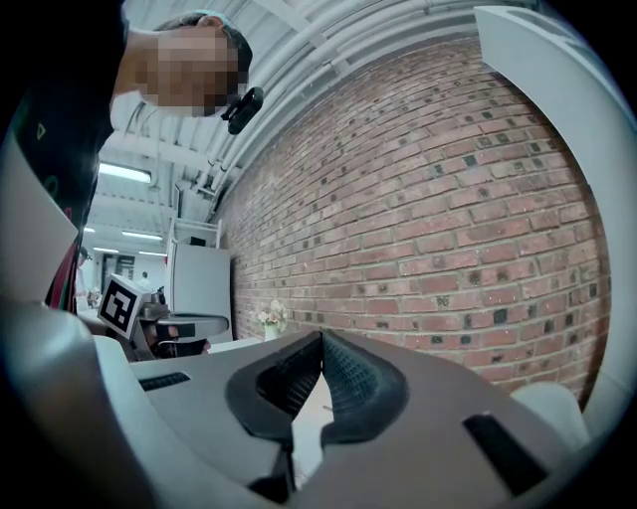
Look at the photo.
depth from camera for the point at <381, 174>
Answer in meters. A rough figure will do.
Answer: about 0.54 metres
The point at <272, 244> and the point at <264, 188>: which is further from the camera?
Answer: the point at <264, 188>
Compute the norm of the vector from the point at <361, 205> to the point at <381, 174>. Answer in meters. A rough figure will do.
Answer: about 0.15 metres
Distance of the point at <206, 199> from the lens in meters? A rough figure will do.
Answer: about 2.19 metres
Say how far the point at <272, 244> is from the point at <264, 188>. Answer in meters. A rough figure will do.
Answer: about 0.57 metres
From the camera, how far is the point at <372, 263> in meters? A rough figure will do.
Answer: about 0.53 metres
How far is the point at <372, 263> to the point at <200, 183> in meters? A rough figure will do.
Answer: about 2.62 metres
